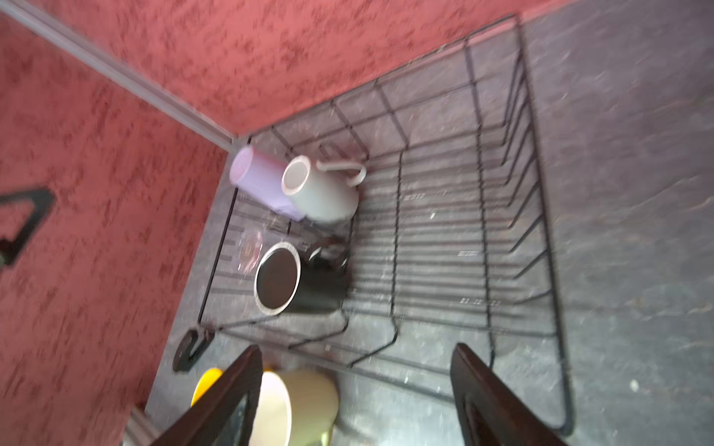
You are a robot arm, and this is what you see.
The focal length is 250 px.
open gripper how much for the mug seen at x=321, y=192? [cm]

approx. 8.2 centimetres

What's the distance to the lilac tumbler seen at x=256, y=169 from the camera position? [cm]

approx. 37.7 centimetres

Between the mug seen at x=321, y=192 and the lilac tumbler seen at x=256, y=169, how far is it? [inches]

approx. 4.5 inches

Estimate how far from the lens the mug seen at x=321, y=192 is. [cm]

approx. 34.1 centimetres

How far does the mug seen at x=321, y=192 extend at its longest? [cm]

approx. 11.6 centimetres

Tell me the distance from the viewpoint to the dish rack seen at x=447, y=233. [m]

approx. 0.335 metres

